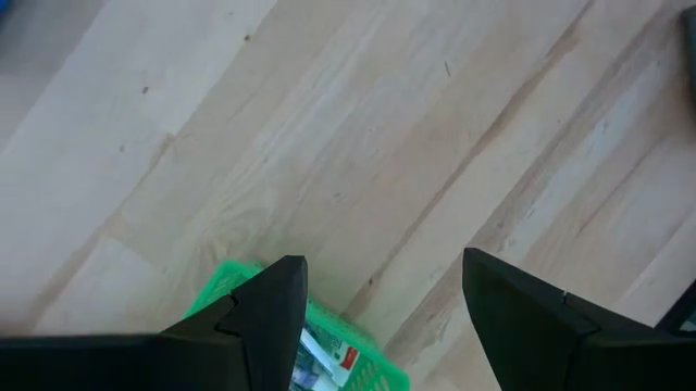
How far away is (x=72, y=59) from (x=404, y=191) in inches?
10.50

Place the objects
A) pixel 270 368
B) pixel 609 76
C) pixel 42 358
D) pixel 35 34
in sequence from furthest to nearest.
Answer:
pixel 609 76
pixel 35 34
pixel 270 368
pixel 42 358

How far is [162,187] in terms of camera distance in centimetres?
27.0

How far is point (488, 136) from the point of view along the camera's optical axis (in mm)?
281

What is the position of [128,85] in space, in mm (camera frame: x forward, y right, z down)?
(260, -166, -85)

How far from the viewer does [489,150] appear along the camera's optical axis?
282mm

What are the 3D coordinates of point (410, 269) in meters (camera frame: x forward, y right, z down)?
(0.289, 0.049, 0.058)

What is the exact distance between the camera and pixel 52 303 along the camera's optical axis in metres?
0.28

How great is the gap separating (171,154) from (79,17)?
4.55 inches

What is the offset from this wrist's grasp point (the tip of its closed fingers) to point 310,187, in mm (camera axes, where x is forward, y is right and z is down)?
(167, -42, -28)

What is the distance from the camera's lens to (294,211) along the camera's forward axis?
27.8cm

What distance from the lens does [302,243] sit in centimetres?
28.2

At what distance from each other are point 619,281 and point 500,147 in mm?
161

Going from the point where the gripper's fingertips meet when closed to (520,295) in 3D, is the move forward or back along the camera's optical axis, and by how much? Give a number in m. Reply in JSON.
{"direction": "back", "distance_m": 0.035}

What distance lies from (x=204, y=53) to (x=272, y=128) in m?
0.07

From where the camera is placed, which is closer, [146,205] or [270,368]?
[270,368]

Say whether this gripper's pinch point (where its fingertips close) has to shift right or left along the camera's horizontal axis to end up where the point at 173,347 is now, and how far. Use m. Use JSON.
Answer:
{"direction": "left", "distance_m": 0.031}

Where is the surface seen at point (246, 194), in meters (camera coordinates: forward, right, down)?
(0.275, -0.082, -0.003)

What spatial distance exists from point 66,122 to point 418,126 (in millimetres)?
266

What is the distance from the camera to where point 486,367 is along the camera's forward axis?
0.30 m

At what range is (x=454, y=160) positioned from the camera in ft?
0.92

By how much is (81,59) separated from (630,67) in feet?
1.40

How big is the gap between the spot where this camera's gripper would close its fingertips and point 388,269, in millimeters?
184

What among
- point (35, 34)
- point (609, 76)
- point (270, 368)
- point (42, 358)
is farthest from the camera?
point (609, 76)

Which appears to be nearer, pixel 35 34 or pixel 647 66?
pixel 35 34

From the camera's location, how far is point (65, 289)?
0.902 feet
